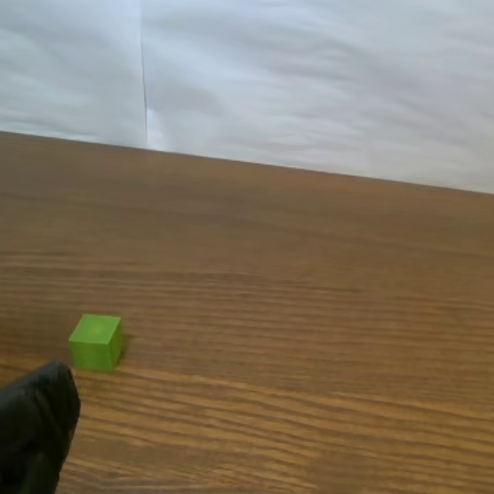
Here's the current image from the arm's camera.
Before I pick it up, is the green cube at (x=95, y=342) wider than 3 inches? Reply YES or NO.
NO

What's the distance to the green cube at (x=95, y=342) from the camera position, in inches? A rough figure will do.
Approx. 12 inches

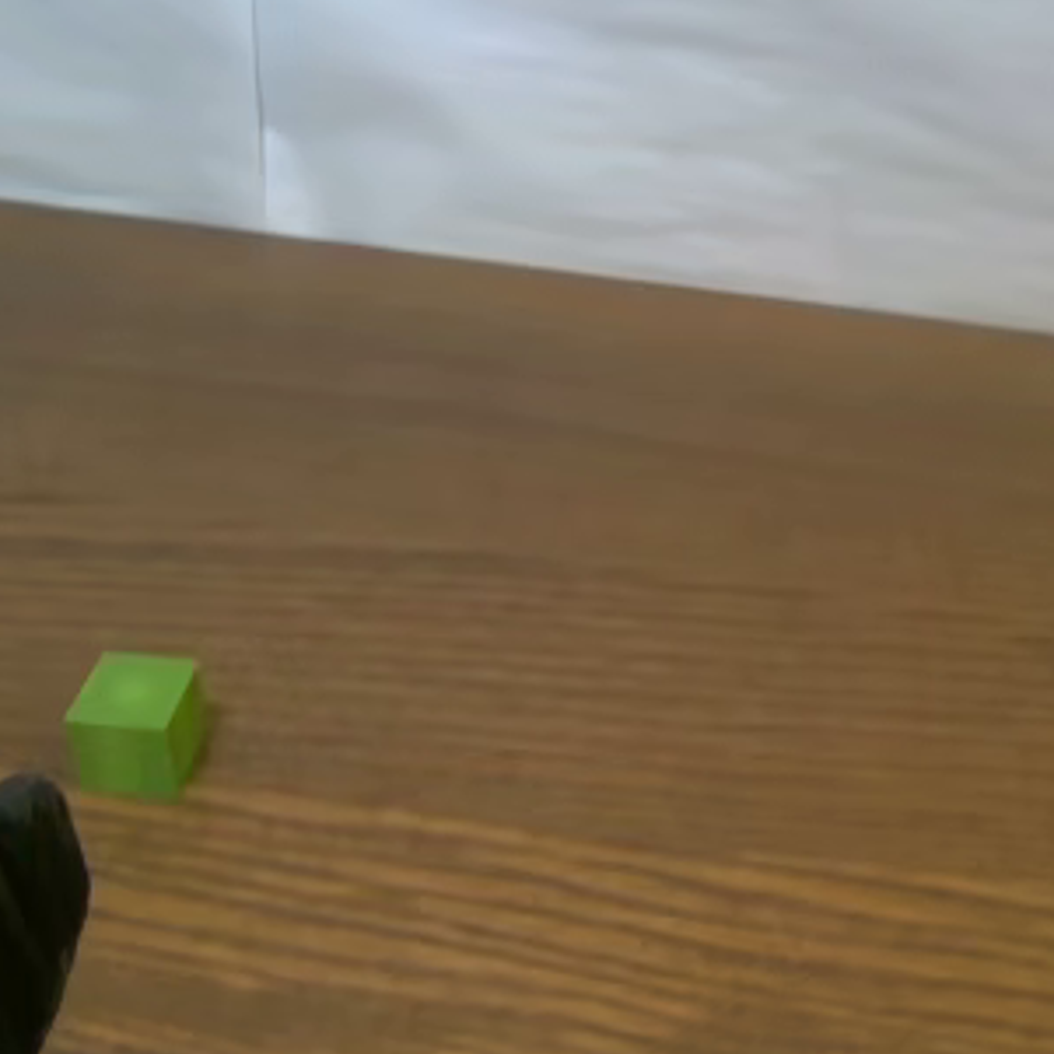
What's the distance to the green cube at (x=138, y=723) from the camera position, in inches? A rough figure will do.
Approx. 12 inches

